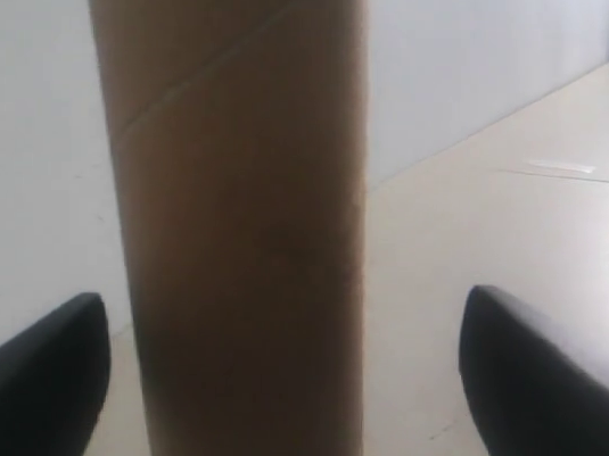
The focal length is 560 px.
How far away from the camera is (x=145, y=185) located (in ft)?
0.321

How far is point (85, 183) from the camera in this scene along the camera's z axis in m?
0.364

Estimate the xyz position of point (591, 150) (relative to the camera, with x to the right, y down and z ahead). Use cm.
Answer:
(38.7, -10.5, 77.3)

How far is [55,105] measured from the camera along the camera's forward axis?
1.110ft

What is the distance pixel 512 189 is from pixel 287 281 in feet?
1.963

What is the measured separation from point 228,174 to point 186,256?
0.058ft

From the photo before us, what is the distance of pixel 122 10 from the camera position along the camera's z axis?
87mm

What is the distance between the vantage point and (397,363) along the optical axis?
0.356 metres

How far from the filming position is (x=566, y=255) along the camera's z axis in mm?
480

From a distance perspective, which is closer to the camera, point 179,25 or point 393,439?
point 179,25

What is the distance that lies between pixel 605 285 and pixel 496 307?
14.65 inches

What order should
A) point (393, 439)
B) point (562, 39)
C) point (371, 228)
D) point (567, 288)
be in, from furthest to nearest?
point (562, 39) → point (371, 228) → point (567, 288) → point (393, 439)

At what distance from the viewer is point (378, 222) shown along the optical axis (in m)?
0.583

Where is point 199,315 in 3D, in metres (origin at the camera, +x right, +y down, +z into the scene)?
(-0.019, 0.016, 0.103)

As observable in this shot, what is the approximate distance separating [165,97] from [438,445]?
257 mm

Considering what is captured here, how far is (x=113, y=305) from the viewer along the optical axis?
39.7 cm

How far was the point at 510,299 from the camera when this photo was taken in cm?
11.3

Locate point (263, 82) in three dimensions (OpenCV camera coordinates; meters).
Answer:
(-0.007, -0.023, 0.088)

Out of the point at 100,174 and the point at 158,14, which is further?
the point at 100,174

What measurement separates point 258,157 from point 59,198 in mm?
298

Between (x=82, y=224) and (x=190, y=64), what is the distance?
12.14 inches

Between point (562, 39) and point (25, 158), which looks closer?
point (25, 158)

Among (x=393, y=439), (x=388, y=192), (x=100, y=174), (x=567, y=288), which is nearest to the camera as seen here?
(x=393, y=439)
